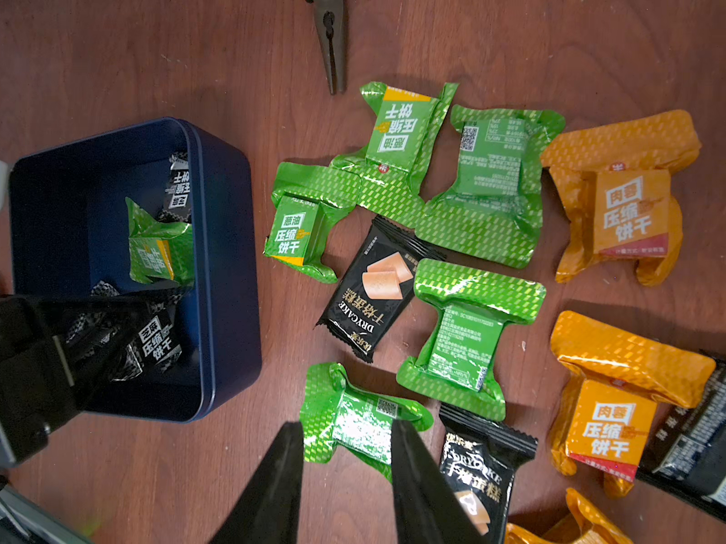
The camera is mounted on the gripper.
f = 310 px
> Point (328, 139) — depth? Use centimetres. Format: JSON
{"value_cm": 21.8}
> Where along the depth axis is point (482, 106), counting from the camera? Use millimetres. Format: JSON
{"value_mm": 192}
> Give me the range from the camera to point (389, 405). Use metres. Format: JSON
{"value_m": 0.197}
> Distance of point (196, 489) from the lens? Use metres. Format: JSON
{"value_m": 0.265}
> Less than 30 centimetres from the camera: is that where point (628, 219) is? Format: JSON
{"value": true}
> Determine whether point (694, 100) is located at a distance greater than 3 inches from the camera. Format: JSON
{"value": true}
